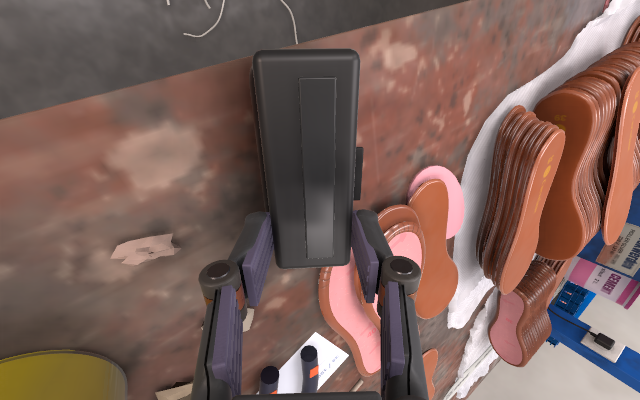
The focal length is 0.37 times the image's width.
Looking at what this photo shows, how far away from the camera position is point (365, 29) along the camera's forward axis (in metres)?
0.152

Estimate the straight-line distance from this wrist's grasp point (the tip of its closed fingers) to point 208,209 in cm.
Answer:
6.1

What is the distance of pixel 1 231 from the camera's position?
10.1 centimetres

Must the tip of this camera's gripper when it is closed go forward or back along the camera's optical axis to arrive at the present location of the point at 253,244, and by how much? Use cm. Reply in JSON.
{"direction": "back", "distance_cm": 2.1}

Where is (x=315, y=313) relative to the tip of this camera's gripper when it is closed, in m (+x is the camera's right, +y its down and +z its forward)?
(0.000, 0.080, 0.096)

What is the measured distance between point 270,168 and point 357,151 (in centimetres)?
4.4

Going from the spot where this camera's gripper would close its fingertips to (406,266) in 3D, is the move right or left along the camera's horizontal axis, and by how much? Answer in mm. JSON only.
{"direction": "right", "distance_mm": 38}

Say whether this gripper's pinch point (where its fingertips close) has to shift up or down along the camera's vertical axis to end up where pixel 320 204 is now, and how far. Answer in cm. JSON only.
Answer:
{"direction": "up", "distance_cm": 2.1}

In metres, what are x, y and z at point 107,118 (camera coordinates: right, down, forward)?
(-0.088, -0.034, 0.105)

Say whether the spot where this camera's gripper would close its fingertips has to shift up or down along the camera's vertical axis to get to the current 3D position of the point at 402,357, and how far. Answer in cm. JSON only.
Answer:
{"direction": "down", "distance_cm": 2.0}

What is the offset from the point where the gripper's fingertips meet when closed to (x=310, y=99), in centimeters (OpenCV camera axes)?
(0.0, -6.6, -2.6)

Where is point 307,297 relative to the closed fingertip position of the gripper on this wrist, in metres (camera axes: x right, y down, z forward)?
(-0.006, 0.060, 0.081)

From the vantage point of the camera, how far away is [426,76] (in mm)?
193

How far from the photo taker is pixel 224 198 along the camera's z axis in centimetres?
14.4

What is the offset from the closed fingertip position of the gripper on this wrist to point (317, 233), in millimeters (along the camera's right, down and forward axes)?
(3, -5, 4)

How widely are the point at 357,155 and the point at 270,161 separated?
4.4cm

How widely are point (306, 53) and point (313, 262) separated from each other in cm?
10.7

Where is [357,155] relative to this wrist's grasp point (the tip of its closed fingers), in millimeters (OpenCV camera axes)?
(23, -46, -6)

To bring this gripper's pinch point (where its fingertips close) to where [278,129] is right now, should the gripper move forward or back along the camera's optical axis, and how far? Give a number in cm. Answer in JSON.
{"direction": "back", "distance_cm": 2.0}

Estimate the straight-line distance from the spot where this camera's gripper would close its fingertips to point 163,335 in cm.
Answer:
11.3
